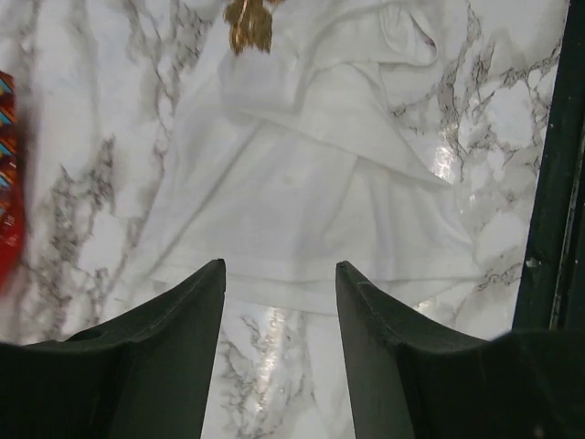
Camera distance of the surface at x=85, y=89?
Maybe 0.342 metres.

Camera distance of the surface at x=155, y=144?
Maybe 0.330 metres.

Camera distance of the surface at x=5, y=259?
Maybe 0.311 metres.

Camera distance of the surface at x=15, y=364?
Maybe 0.041 metres.

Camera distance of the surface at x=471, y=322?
Maybe 0.290 metres.

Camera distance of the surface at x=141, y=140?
Maybe 0.331 metres.

